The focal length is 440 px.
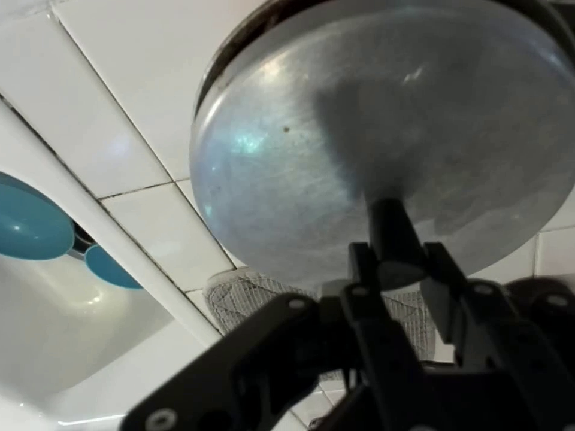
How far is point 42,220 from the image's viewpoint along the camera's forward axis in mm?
575

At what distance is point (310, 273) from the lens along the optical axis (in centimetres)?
22.1

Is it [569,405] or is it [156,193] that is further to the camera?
[156,193]

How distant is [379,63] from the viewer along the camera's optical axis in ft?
0.457

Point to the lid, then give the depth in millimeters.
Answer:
[287,180], 176 millimeters

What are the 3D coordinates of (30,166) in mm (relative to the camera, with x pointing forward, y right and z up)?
(280, -155, 30)

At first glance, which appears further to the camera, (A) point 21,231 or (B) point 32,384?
(B) point 32,384

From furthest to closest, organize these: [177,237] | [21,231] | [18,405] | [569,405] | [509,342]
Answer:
[18,405], [21,231], [177,237], [509,342], [569,405]

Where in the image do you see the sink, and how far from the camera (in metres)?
(83,324), 0.727 metres

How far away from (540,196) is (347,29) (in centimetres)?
11.3

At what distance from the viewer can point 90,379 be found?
2.185 ft

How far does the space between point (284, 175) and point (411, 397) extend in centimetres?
11.2

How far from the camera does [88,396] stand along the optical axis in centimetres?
65.0

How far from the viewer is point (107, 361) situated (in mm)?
676

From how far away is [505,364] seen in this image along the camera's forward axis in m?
0.086

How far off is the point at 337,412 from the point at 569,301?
7.3 centimetres

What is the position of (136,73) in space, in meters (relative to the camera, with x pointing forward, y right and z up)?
(0.230, -0.076, 0.072)

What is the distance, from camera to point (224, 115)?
0.159 metres

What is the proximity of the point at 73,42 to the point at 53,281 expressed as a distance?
576 millimetres
